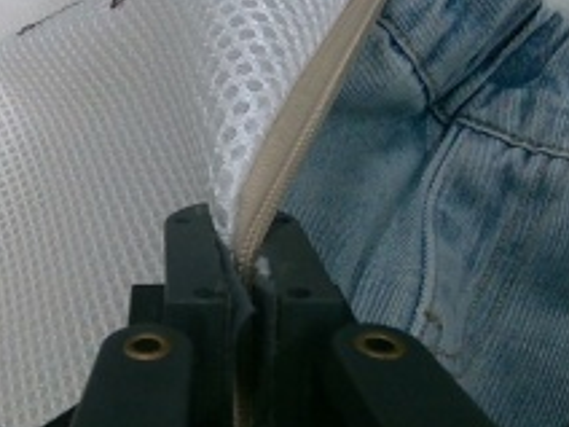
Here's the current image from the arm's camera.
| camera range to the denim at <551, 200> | 11.0 in |
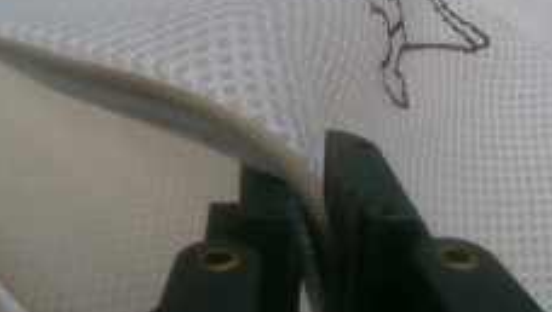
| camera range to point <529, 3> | 11.4 in |
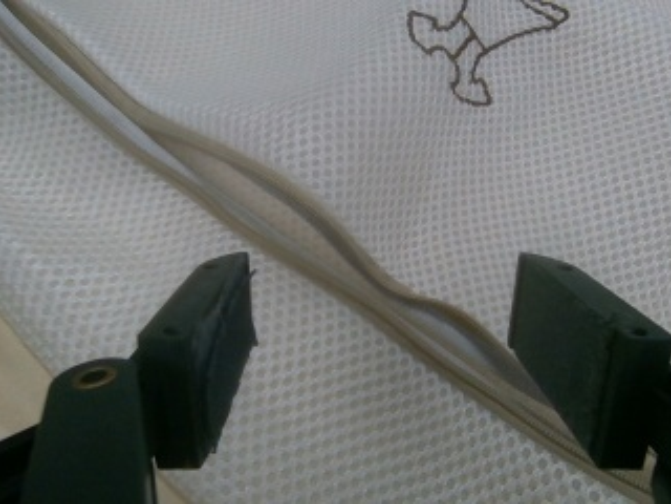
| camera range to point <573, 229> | 6.7 in |
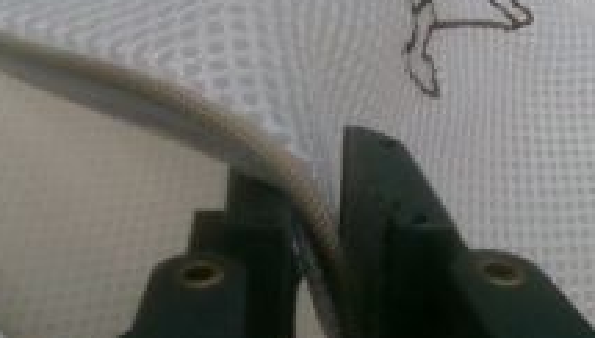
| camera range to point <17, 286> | 6.5 in |
